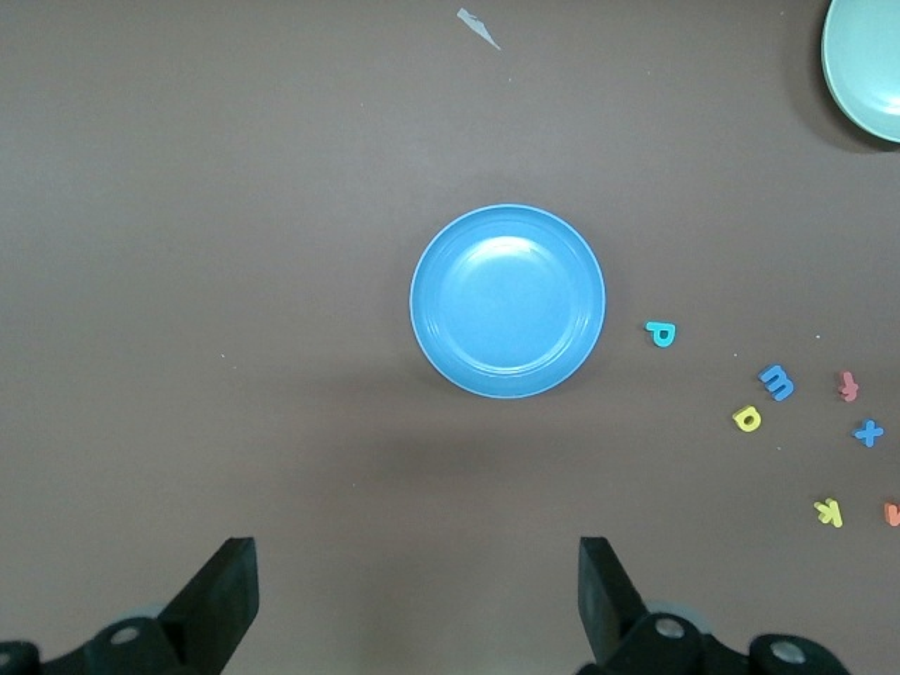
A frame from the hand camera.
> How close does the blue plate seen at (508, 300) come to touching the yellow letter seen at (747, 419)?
18cm
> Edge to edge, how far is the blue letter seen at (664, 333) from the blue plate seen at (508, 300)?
5cm
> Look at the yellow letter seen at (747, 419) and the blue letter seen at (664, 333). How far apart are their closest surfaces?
11cm
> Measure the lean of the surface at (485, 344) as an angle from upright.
85 deg
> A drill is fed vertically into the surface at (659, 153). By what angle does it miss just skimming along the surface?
90 deg
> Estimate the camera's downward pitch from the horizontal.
81 deg
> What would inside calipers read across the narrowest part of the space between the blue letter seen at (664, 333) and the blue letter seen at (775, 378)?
10cm
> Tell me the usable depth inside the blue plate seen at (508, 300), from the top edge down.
2cm
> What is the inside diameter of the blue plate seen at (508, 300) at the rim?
18cm
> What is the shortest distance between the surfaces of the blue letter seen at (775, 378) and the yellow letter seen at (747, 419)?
2cm
